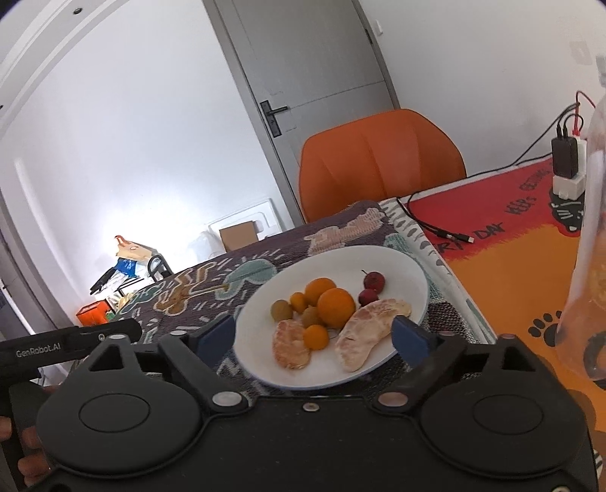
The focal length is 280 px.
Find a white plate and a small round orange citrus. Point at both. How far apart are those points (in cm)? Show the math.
White plate: at (344, 265), depth ≈ 35.0 cm
Small round orange citrus: at (316, 339), depth ≈ 26.4 cm
Difference in the image plane ≈ 7.6 cm
Depth difference = 35.0 − 26.4 = 8.6 cm
Total distance = √(difference in the image plane² + depth difference²) = √(7.6² + 8.6²) = 11.5 cm
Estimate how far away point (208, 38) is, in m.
1.291
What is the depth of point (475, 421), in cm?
4.3
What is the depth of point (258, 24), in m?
1.277
